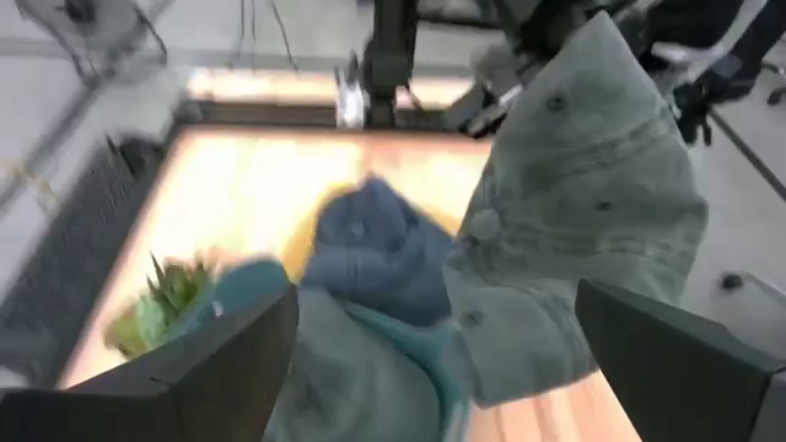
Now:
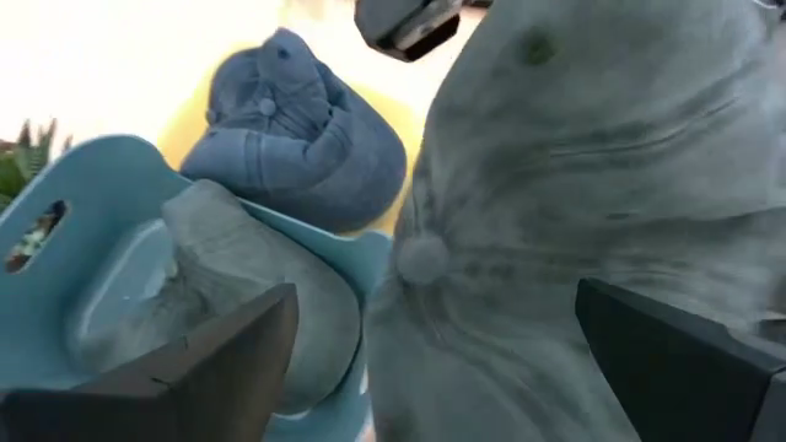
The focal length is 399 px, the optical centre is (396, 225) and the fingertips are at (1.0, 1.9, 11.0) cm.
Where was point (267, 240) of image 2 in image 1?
[361, 332]
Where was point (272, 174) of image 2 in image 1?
[364, 279]
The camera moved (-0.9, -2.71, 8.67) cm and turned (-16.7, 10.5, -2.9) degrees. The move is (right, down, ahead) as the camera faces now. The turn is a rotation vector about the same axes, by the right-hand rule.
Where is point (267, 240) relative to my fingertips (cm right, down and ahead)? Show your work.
Match in image 1: (361, 332)
Lens distortion: small
Without the rotation = (361, 332) rotated by (16.7, -10.5, 2.9) degrees = (285, 211)
Parallax in y = 211 - 240 = -29 px
Pixels from centre = 211 - 225 = -14 px
Depth = (focal length * move down - pixels from centre * move ahead) / parallax = (399 * (-2.71) - (-14) * 8.67) / (-29) = (-1081.29 - (-121.38)) / (-29) = -959.91 / (-29) = 33.1 cm
Right of the camera = (x - centre x) * depth / focal length = (267 - 396) * 33.1 / 399 = -10.7 cm
Down from the camera = (y - centre y) * depth / focal length = (240 - 225) * 33.1 / 399 = 1.2 cm
Offset = (right, down, depth) - fingertips = (-10.7, 1.2, 33.1) - (1.0, 1.9, 11.0) = (-11.7, -0.7, 22.1) cm
Between the fingers? no
